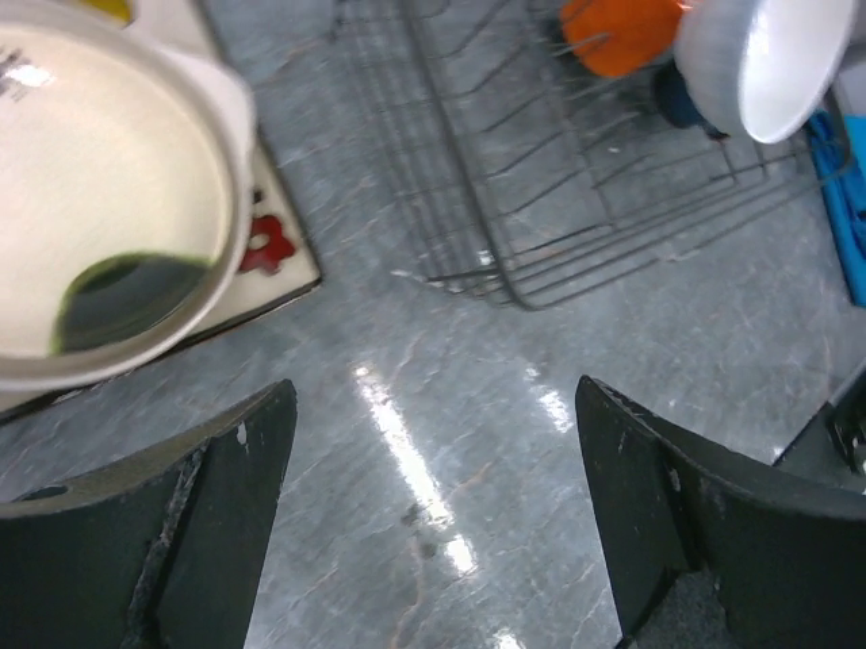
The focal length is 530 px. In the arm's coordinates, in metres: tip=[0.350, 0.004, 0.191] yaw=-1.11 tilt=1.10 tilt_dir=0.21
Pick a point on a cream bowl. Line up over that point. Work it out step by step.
Cream bowl: pixel (96, 204)
Where the gripper would land: (299, 404)
Error right in the picture ~ -0.108 m
Error up in the picture ~ 0.094 m
Picture right, in the arm's axes = (cos(yaw), sin(yaw)) = (cos(-1.11), sin(-1.11)) = (0.445, -0.896)
Picture up, in the arm's axes = (-sin(yaw), cos(yaw)) = (0.896, 0.445)
Move = error right * picture right + error up * picture up = -0.108 * (0.445, -0.896) + 0.094 * (0.896, 0.445) = (0.036, 0.139) m
Goal = tip + move = (0.350, 0.004) + (0.036, 0.139) = (0.386, 0.143) m
Length of the move = sqrt(0.036**2 + 0.139**2) = 0.144 m
Lined up already (within 0.02 m)? 0.144 >= 0.02, so no
